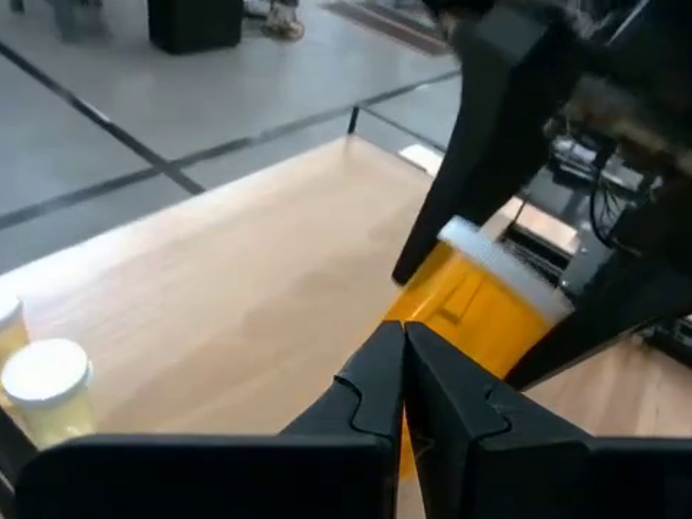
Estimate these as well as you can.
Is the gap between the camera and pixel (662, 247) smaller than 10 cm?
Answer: No
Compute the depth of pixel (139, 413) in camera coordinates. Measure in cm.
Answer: From the lens, pixel (139, 413) is about 22.8 cm away.
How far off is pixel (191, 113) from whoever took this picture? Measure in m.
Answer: The distance from the camera to pixel (191, 113) is 2.550 m.
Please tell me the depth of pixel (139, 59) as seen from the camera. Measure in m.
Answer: In camera coordinates, pixel (139, 59) has a depth of 2.911 m.
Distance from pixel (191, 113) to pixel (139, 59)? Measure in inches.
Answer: The real-world distance between pixel (139, 59) and pixel (191, 113) is approximately 28.1 in.
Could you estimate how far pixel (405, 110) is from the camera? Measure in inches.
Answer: Pixel (405, 110) sits 125.0 in from the camera.
